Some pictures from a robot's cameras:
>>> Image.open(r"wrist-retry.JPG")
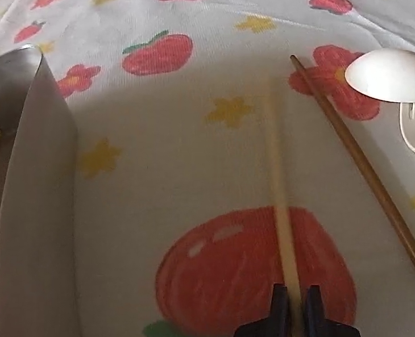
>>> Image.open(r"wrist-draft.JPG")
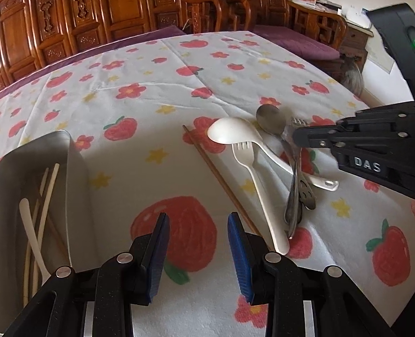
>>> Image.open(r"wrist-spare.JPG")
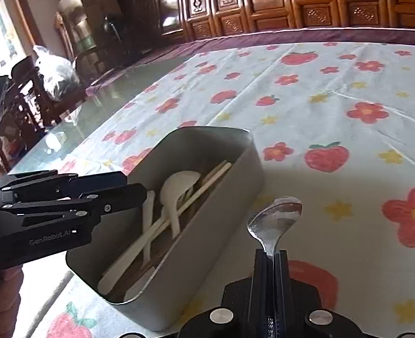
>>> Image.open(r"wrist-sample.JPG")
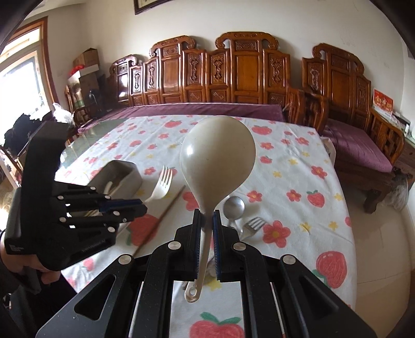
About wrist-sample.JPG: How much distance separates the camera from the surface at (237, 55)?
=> Roughly 1009 mm.
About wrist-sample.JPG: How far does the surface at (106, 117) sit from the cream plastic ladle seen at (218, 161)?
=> Roughly 1854 mm.
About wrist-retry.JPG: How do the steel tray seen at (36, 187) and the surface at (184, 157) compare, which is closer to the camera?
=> The steel tray seen at (36, 187).
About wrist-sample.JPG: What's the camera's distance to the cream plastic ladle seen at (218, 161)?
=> Roughly 93 mm.
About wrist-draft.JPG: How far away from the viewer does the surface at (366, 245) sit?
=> Roughly 164 mm.
